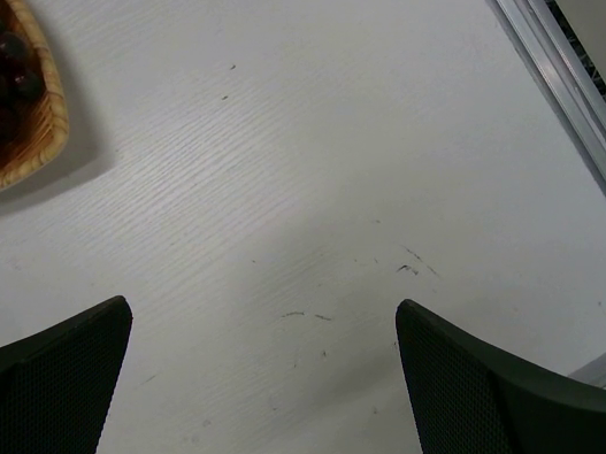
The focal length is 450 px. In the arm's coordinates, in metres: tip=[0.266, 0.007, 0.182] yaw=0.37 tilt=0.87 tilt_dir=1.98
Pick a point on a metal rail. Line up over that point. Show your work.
Metal rail: at (568, 92)
Where the gripper would land: (284, 277)
Error right in the picture ≈ 0.197 m
Error up in the picture ≈ 0.131 m
Picture right, in the arm's axes = (cos(yaw), sin(yaw)) = (cos(0.37), sin(0.37)) = (0.932, 0.362)
Picture up, in the arm's axes = (-sin(yaw), cos(yaw)) = (-0.362, 0.932)
Move = error right · picture right + error up · picture up = 0.197 · (0.932, 0.362) + 0.131 · (-0.362, 0.932) = (0.136, 0.193) m
New position = tip + move = (0.266, 0.007) + (0.136, 0.193) = (0.402, 0.200) m
Distance to move = √(0.136² + 0.193²) = 0.236 m
Lined up before the move (within 0.02 m)? 0.236 ≥ 0.02, so no
